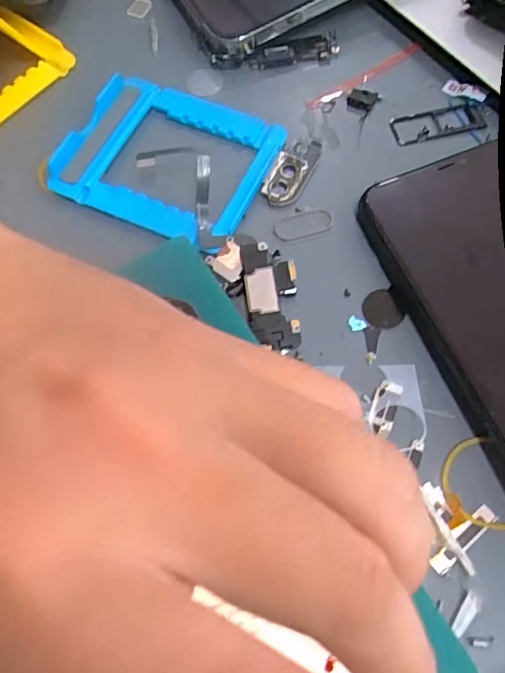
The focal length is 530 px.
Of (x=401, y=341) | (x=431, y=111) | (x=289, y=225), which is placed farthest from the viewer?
(x=431, y=111)

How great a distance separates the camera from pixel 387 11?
0.253 metres

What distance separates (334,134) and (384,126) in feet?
0.072

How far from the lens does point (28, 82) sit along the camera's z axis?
24.6cm

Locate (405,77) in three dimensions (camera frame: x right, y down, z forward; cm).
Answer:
(7.0, -11.9, 24.4)

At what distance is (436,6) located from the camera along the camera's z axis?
0.250 meters

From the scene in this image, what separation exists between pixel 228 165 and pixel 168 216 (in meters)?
0.036

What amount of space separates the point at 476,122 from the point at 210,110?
4.58 inches

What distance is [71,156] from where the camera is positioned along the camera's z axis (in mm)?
222

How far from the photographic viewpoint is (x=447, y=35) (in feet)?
0.799

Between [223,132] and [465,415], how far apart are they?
0.503 ft

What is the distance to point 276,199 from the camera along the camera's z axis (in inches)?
8.60

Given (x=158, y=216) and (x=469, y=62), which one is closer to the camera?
(x=158, y=216)

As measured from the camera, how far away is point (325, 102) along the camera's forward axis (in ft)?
0.784

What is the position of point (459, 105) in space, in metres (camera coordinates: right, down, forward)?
(0.093, -0.103, 0.238)

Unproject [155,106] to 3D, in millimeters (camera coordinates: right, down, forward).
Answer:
(-44, -103, 237)

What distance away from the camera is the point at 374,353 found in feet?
0.632

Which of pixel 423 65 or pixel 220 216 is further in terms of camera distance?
pixel 423 65

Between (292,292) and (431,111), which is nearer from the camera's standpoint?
(292,292)

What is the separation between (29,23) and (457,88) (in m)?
0.204

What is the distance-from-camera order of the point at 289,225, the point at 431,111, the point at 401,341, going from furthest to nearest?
the point at 431,111 → the point at 289,225 → the point at 401,341

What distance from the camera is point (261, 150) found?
227 mm

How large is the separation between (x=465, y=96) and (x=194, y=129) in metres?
0.122
